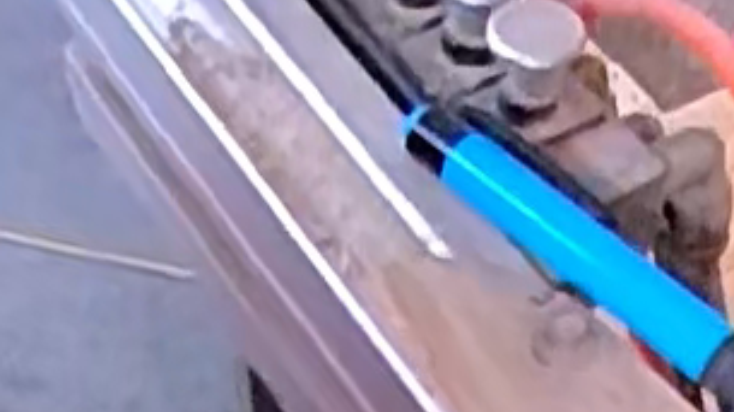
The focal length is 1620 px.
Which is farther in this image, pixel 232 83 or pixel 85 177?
pixel 85 177

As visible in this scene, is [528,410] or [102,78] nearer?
[528,410]

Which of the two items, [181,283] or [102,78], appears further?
[181,283]

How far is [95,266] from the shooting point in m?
1.728

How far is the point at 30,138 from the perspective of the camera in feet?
5.996

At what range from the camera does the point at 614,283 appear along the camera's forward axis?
0.976 ft

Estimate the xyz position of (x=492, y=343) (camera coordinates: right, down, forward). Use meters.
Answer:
(0.023, 0.025, 0.293)

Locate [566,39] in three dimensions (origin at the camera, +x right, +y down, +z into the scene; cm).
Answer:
(3.8, -3.2, 31.0)

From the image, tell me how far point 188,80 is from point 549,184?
90mm

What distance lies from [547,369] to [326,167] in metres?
0.067

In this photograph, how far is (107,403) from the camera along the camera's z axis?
63.55 inches

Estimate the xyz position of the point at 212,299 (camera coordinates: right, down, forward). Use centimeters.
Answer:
(-15.7, 9.6, 168.4)

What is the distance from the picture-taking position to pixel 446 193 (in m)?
0.314

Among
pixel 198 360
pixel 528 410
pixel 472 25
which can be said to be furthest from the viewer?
pixel 198 360

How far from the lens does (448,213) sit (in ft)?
1.029

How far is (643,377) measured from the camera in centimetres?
28.8

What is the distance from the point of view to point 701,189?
0.343m

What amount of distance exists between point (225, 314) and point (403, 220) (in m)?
1.342

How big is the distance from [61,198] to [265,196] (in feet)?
4.968

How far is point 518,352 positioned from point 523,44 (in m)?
0.061

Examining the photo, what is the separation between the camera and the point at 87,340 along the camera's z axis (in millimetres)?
1660

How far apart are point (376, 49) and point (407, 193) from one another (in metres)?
0.038

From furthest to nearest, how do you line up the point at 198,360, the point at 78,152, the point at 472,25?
1. the point at 78,152
2. the point at 198,360
3. the point at 472,25
